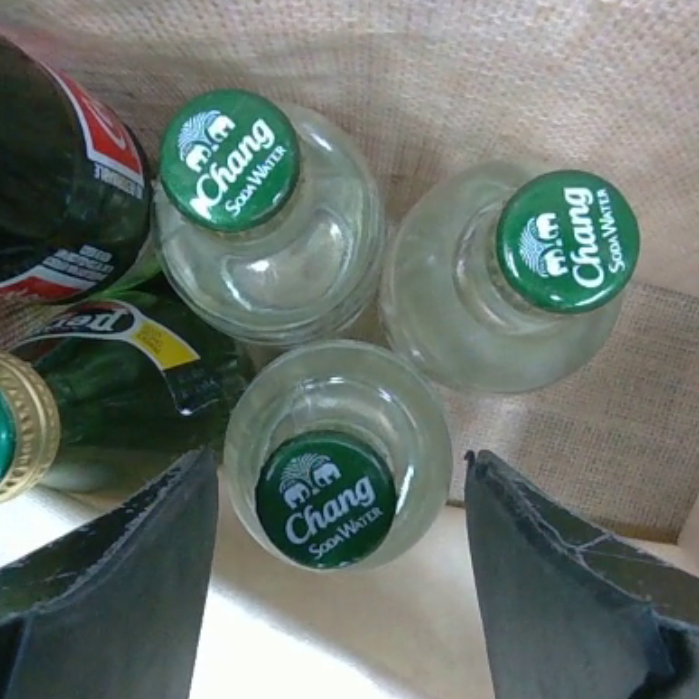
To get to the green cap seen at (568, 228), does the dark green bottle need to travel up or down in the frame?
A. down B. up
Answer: B
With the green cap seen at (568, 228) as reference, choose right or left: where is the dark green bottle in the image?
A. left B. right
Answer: A
